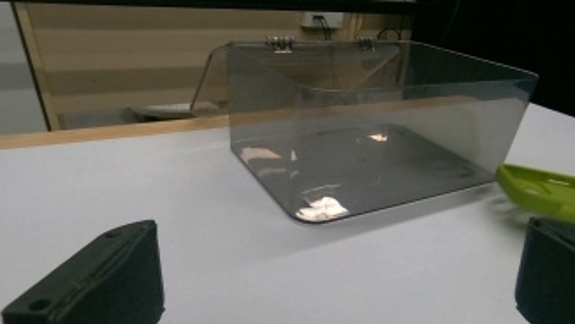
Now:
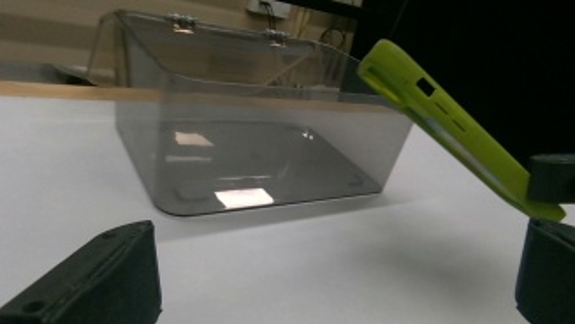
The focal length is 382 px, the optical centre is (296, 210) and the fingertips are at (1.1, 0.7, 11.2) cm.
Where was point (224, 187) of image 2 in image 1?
[348, 192]
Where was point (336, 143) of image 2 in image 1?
[436, 138]
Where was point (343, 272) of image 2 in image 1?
[468, 269]
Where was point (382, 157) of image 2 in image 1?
[491, 145]
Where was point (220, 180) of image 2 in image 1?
[342, 185]
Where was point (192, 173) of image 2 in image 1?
[317, 182]
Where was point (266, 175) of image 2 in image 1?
[379, 176]
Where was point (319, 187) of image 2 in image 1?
[432, 183]
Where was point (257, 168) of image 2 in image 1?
[369, 170]
